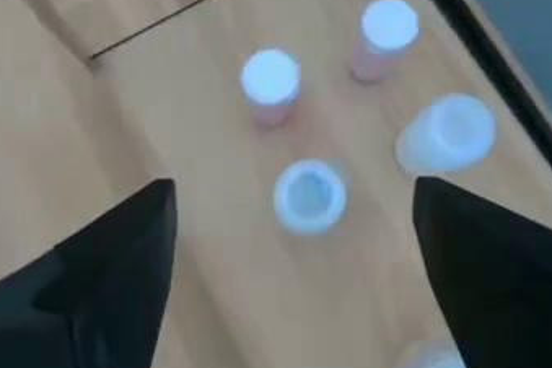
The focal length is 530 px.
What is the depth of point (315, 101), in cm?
30.6
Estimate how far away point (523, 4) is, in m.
1.289
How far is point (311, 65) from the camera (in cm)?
31.1
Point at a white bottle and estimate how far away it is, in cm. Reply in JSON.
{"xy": [446, 142], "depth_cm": 24.2}
